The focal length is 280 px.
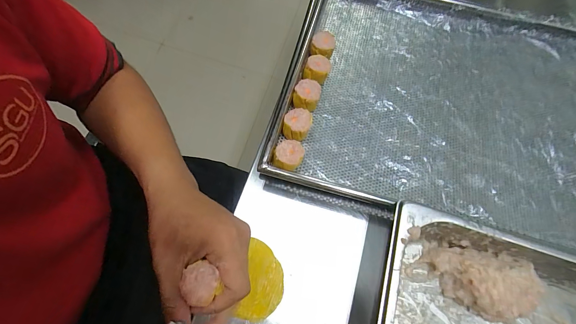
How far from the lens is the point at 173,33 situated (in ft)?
4.460

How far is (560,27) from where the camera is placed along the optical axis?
1.554ft

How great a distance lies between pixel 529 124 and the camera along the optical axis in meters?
0.425

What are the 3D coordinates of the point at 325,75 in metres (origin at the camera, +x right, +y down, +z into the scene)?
(0.055, -0.128, 0.405)

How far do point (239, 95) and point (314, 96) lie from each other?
1.216 meters

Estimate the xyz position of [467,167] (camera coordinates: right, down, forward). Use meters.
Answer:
(0.252, 0.008, 0.388)

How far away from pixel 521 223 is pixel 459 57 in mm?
281

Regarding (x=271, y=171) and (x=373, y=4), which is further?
(x=373, y=4)

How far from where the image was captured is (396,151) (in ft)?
1.284

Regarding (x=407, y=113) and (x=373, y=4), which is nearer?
(x=407, y=113)

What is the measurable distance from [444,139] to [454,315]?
0.765ft

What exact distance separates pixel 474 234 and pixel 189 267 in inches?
12.38

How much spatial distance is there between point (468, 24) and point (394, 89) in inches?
8.44

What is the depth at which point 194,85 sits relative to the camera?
4.954ft

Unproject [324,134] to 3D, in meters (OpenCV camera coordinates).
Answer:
(0.051, -0.039, 0.391)

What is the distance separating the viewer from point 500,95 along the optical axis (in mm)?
444

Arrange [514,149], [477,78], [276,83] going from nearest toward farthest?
[514,149]
[477,78]
[276,83]

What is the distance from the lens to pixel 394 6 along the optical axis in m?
0.501

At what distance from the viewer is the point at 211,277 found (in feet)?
0.697

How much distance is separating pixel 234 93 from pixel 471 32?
1.208 m

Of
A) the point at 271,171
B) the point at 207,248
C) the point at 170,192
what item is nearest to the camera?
the point at 207,248

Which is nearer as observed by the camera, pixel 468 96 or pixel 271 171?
pixel 271 171

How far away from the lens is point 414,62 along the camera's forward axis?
45.9 cm
